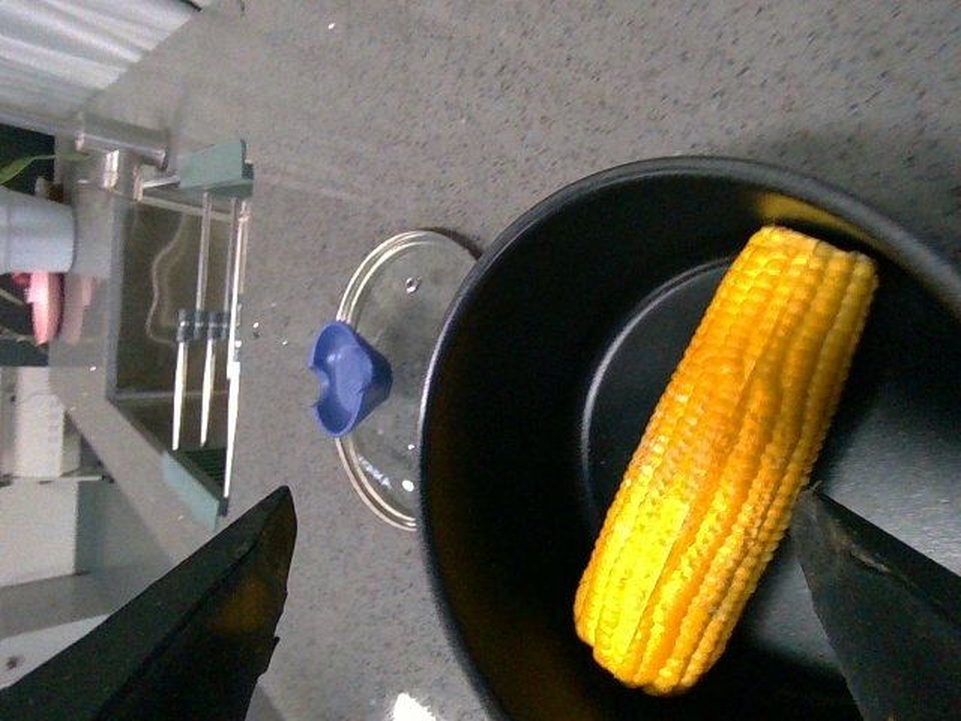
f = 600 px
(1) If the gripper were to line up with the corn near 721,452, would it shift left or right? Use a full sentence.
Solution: Horizontally, the corn near 721,452 is offset from the gripper to the right.
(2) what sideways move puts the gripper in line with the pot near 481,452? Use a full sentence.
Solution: Lining my fingers up with the pot near 481,452 takes a sideways move of 8 millimetres left.
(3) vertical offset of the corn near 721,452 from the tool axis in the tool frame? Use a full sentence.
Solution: The up/down offset of the corn near 721,452 from the tool axis, in the tool frame, is 39 millimetres down.
